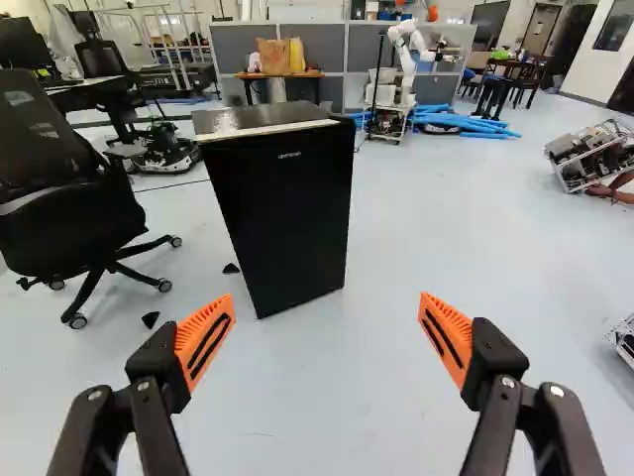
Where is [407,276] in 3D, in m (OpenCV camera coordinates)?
(0.444, 0.154, 1.293)

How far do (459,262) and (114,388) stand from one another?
1.707m

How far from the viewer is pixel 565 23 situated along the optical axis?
201.34 inches

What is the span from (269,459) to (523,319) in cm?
121.0

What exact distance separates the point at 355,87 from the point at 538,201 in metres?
2.564

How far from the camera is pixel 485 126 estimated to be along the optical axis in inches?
122.53

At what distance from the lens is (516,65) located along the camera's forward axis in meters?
4.104

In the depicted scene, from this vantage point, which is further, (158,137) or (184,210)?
(158,137)

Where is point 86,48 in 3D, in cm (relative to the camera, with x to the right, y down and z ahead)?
(-199.1, -165.9, 184.3)

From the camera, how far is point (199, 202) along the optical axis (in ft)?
6.200

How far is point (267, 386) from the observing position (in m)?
0.872

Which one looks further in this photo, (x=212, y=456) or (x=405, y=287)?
(x=405, y=287)

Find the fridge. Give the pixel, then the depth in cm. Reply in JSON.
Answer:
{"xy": [281, 214], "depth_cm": 79.2}

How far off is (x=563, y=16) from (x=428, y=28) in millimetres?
5659

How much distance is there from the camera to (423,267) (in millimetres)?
1341

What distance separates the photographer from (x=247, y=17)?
278.7 centimetres

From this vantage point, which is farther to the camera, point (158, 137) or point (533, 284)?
point (158, 137)

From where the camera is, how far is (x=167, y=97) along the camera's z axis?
4.735 meters
